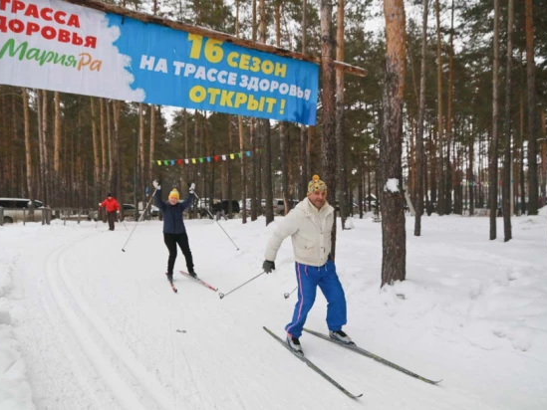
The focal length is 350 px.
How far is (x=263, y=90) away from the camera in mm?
6236

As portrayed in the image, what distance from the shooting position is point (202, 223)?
23.8 metres

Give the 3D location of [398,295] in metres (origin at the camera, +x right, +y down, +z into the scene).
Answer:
(1.87, 1.36, 5.40)

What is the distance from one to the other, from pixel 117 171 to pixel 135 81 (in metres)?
19.1

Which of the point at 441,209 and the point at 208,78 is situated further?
the point at 441,209

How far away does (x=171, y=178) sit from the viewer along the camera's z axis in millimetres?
51401

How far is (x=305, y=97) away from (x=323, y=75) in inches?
19.7

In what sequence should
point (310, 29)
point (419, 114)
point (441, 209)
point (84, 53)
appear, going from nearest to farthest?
point (84, 53) → point (419, 114) → point (310, 29) → point (441, 209)

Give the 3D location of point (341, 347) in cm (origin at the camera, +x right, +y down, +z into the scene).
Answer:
(78, 166, 414)

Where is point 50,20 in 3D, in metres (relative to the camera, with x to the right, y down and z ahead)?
(-2.97, -2.46, 4.61)

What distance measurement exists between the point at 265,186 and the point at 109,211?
7685mm

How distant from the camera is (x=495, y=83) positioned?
35.7 ft

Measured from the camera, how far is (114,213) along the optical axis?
17.2m

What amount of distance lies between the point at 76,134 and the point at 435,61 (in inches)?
1146

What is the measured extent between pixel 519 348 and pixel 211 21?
22.0m

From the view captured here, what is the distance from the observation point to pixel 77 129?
2709 centimetres

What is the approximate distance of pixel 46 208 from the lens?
17.1 meters

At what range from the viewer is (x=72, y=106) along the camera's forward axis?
86.6 feet

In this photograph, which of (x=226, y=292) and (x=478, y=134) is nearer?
(x=226, y=292)

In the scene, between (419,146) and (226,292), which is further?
(419,146)

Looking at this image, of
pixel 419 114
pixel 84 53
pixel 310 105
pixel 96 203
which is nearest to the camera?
pixel 84 53

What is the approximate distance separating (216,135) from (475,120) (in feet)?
62.4

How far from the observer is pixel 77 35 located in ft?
15.8
